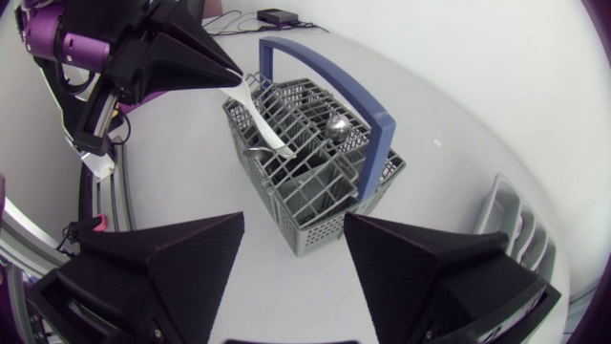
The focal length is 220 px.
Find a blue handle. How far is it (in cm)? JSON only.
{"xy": [329, 76], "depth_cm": 16.7}
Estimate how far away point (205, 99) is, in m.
0.507
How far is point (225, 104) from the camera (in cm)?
29.8
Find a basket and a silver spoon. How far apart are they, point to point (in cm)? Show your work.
Basket: pixel (325, 192), depth: about 20.6 cm
Silver spoon: pixel (336, 126), depth: about 23.7 cm
Difference in the image plane: about 7.1 cm
Depth difference = 23.7 - 20.6 = 3.1 cm
Straight-line distance = sqrt(difference in the image plane^2 + depth difference^2) = sqrt(7.1^2 + 3.1^2) = 7.7 cm
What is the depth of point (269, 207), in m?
0.300
